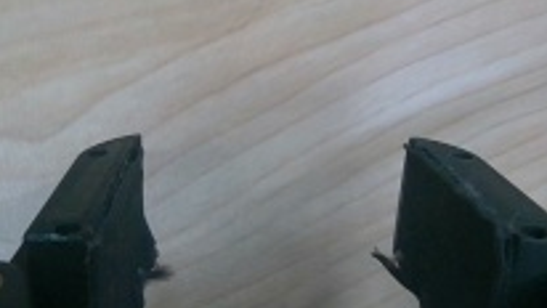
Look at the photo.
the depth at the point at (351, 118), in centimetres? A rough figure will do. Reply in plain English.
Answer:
In camera coordinates, the point at (351, 118) has a depth of 14 cm.
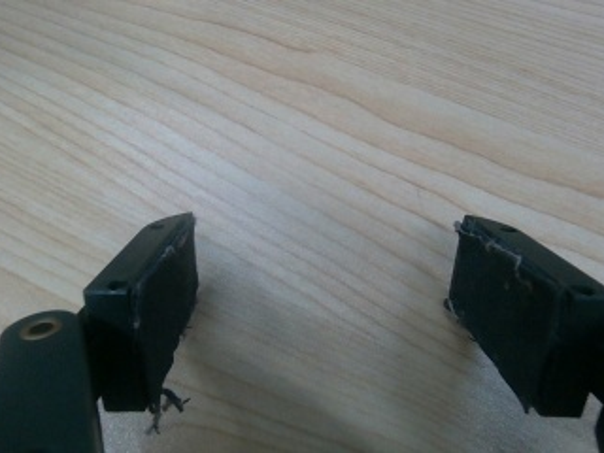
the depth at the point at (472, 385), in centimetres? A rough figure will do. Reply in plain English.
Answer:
In camera coordinates, the point at (472, 385) has a depth of 10 cm.
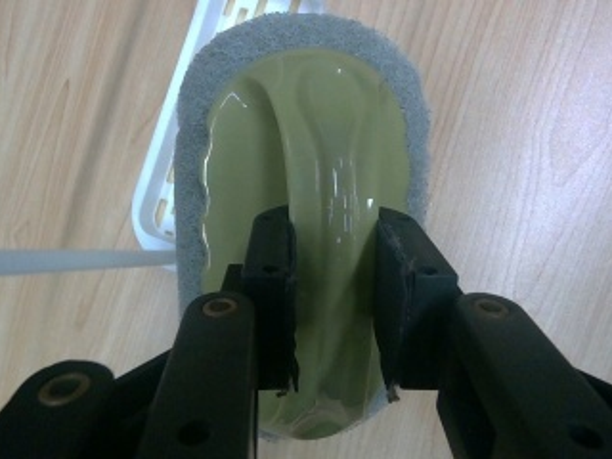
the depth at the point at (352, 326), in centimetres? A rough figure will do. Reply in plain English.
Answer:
In camera coordinates, the point at (352, 326) has a depth of 10 cm.
